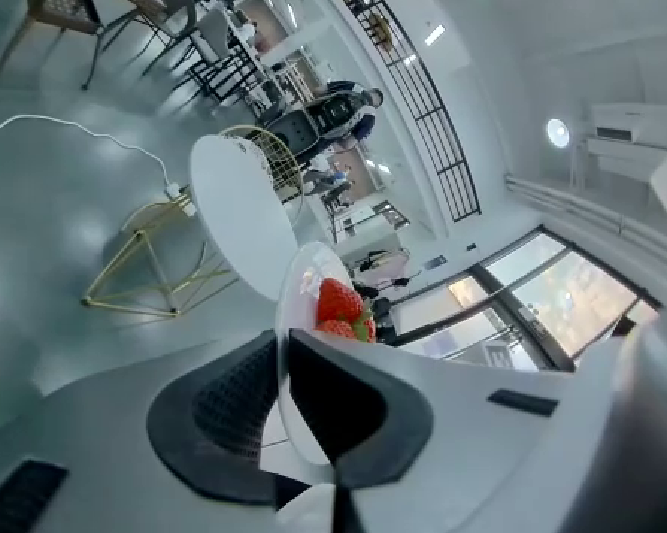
**Given the table at (x=236, y=209) and pixel (x=446, y=278), return the one farther from the camera.**
Pixel (x=446, y=278)

**Is pixel (x=340, y=217) nearer to the camera than pixel (x=94, y=236), or the other way round?**
Pixel (x=94, y=236)

**So how far away from us is pixel (x=211, y=321) in this picture? No need to be exact.**
110 cm

**Range to pixel (x=167, y=236)? No need to be exact.**
96 cm

**In terms of depth, which comes first from the camera: pixel (x=324, y=130) or pixel (x=163, y=245)?**
Pixel (x=163, y=245)

